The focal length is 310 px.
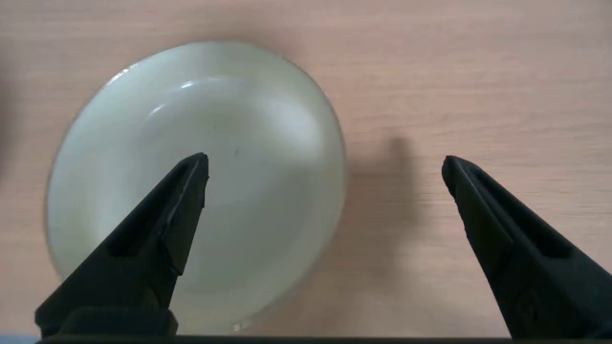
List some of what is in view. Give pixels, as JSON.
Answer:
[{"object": "dish", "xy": [251, 182]}]

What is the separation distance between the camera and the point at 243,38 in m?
0.230

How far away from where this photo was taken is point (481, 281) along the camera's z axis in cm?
15.2
